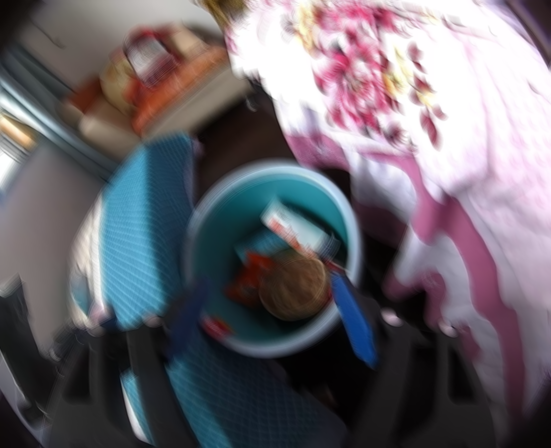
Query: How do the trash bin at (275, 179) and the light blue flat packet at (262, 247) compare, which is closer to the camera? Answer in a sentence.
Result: The nearer one is the trash bin.
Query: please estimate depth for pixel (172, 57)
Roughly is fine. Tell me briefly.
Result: Somewhere near 86 cm.
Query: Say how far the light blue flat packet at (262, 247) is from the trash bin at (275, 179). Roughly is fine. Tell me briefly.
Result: Straight line: 12 cm.
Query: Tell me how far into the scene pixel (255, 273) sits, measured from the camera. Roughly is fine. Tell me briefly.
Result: 33 cm.
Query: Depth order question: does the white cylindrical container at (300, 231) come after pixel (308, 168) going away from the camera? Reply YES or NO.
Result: YES
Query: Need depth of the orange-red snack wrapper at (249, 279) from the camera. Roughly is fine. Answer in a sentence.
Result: The depth is 33 cm.
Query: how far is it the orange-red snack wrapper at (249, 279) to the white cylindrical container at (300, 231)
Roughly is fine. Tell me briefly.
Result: Roughly 11 cm in a straight line.
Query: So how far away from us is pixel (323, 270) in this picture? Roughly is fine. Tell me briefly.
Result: Depth: 30 cm.
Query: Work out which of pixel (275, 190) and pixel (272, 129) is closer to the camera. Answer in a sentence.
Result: Pretty sure it's pixel (275, 190).
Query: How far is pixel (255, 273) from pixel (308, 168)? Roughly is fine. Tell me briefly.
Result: ~18 cm
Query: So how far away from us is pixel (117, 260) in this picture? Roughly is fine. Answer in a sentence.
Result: I'd say 29 cm.
